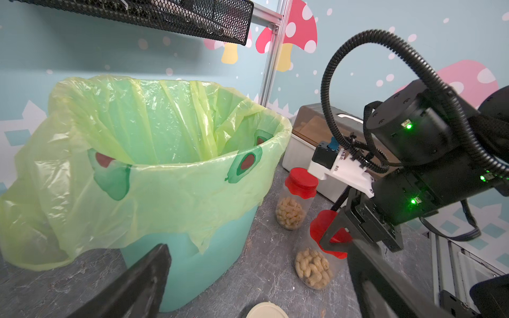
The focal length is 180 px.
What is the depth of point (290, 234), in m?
0.42
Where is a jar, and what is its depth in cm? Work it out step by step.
Position in the image: (297, 194)
Edge pixels: (280, 192), (310, 205)
Span in pixels = √((310 - 280)² + (205 - 192)²) = 33 px
Real span ≈ 6.8 cm
Distance from the camera = focal length · real span / span in pixels = 180 · 6.8 / 33 = 37.1 cm
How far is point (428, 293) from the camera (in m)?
0.37
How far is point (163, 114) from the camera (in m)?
0.28
